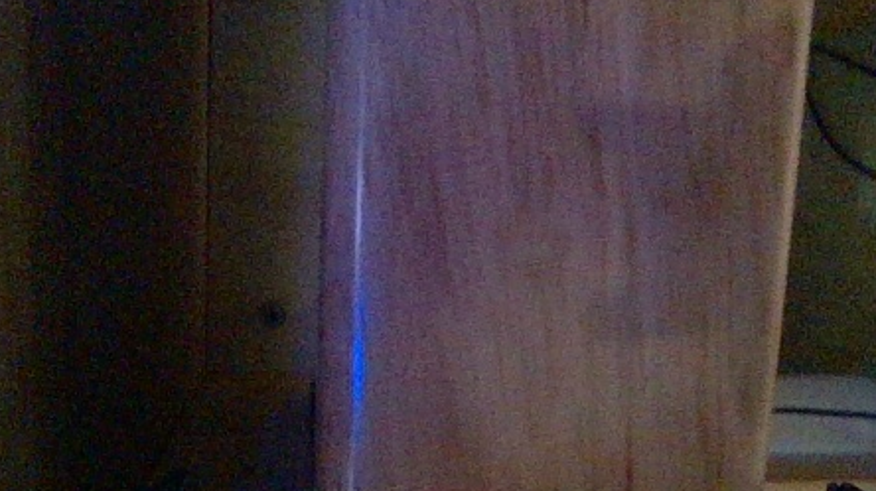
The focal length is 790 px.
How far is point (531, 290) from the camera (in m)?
0.080
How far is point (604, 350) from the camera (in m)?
0.082
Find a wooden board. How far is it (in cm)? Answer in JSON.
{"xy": [573, 308], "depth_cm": 8.1}
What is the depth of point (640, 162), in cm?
7.9
